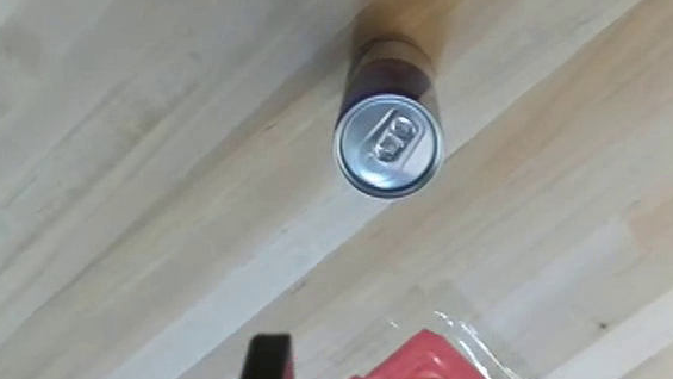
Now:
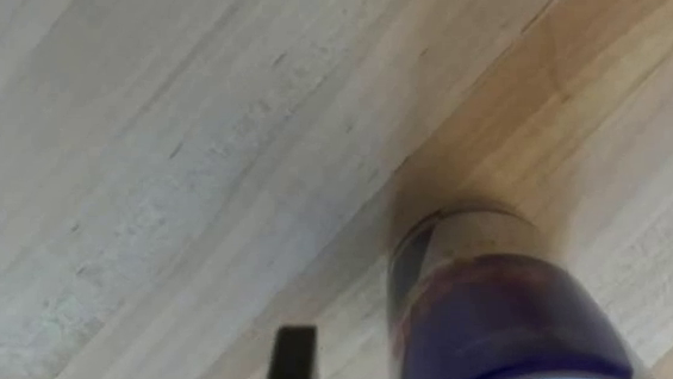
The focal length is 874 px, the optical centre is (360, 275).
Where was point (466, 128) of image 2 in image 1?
out of view
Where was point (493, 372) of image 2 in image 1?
[369, 93]
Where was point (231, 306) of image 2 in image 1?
[267, 80]
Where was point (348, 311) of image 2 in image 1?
[327, 88]
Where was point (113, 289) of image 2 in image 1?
[207, 64]
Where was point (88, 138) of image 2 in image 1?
out of view
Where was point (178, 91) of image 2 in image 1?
out of view
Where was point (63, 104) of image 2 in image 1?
out of view
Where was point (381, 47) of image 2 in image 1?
out of view
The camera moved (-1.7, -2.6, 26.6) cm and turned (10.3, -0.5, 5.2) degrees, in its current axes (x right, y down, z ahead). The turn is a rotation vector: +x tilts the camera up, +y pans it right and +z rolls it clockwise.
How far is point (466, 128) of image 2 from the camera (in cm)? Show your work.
Match in image 1: out of view, so can't triangulate
Depth ≈ 25.5 cm
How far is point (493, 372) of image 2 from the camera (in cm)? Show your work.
Match in image 1: (369, 93)
Lens distortion: small
Corrected for the turn = (369, 93) rotated by (-10.3, 0.5, -5.2) degrees = (367, 252)
Shift in x = 367 - 493 = -126 px
Pixels from centre = 367 - 360 = 7 px
Depth = (focal length · move right - pixels from centre · move ahead) / shift = (874 · (-1.7) - 7 · 26.6) / (-126) = (-1485.8 - 186.2) / (-126) = -1672 / (-126) = 13.3 cm
